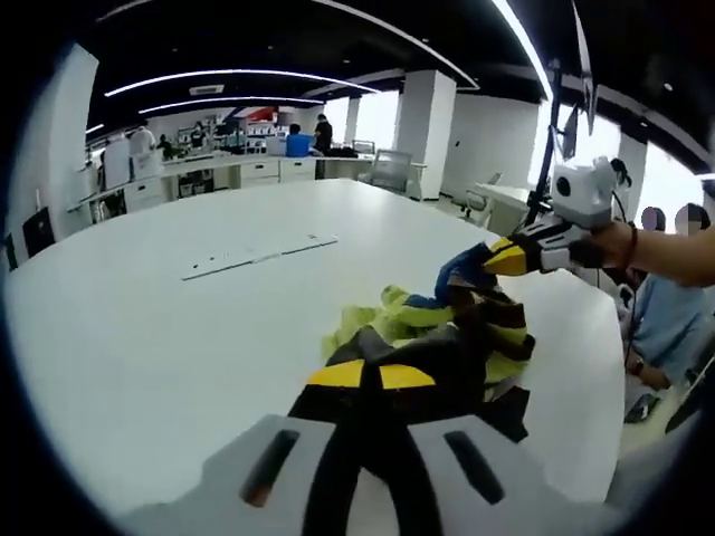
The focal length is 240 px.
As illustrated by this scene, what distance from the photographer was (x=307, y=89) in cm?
546.3

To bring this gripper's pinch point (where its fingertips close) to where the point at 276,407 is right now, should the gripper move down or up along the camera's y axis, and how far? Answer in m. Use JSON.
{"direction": "down", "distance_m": 0.069}

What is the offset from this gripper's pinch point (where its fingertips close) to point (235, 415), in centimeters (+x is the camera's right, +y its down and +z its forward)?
(-10.7, 7.5, 1.6)

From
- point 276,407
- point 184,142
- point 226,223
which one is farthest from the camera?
point 184,142

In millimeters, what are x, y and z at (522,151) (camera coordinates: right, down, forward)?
(2991, -2172, 3484)

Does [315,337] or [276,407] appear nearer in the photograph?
[276,407]

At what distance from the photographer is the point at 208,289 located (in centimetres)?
27.4

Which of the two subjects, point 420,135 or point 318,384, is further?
point 420,135

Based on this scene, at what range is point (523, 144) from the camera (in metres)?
3.423

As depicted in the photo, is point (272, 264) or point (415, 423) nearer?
point (415, 423)

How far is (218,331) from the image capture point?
21.7cm

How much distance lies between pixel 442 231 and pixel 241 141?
5523 millimetres

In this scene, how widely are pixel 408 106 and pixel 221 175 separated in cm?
376.5

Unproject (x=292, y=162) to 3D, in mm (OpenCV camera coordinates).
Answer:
(-751, -996, 2101)

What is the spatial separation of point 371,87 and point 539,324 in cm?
659.9

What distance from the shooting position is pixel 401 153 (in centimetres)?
267.7

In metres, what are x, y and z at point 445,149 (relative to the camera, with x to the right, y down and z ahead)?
(1.533, -2.271, 4.136)

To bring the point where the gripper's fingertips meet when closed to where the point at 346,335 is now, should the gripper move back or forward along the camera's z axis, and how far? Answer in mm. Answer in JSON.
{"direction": "forward", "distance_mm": 101}

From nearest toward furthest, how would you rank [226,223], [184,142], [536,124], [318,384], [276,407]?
[318,384] < [276,407] < [226,223] < [536,124] < [184,142]

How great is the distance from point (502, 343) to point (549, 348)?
0.522 ft

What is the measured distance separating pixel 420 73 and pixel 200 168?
4145 millimetres

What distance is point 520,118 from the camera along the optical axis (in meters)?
3.283

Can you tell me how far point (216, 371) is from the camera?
0.568ft

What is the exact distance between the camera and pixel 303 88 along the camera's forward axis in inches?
210.67

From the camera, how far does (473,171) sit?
14.196 feet

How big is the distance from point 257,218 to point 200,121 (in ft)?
20.581

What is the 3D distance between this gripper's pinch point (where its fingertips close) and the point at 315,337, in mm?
127
